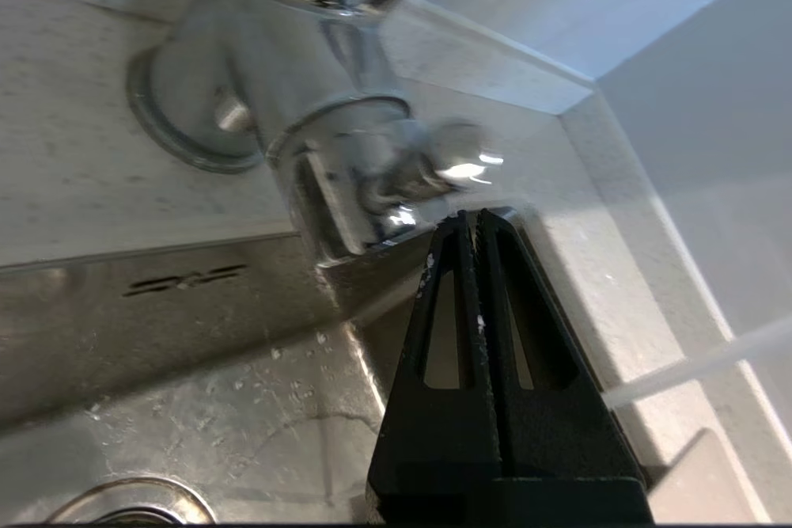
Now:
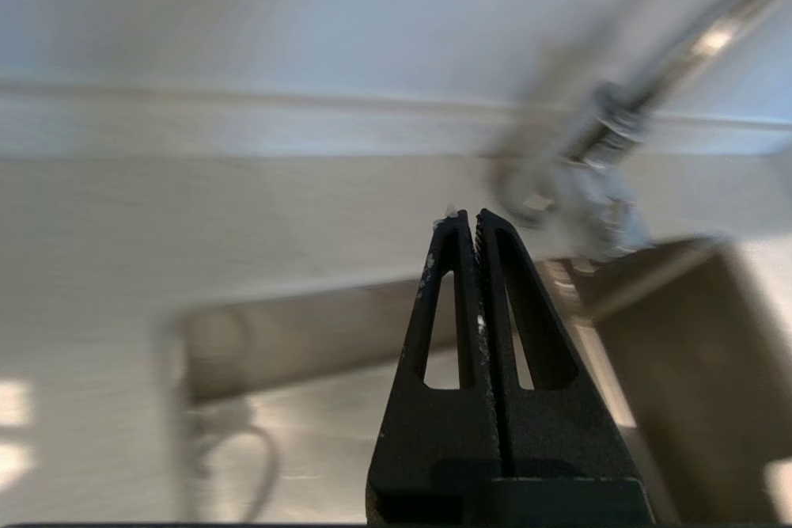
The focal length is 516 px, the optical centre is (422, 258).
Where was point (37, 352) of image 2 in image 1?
out of view
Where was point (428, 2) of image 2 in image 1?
out of view
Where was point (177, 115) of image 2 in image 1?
out of view
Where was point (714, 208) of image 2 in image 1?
[505, 178]
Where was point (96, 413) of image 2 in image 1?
out of view
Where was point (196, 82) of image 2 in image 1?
out of view
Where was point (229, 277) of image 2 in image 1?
out of view
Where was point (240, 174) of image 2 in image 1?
out of view
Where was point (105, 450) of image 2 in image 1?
out of view
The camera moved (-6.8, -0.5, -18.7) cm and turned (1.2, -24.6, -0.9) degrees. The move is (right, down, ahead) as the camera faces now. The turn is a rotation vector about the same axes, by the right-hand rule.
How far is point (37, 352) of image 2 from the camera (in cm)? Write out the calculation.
Same point in image 1: out of view, so can't triangulate
Estimated depth: about 24.0 cm
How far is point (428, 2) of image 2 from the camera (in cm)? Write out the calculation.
Same point in image 1: out of view, so can't triangulate
Estimated depth: about 30.9 cm
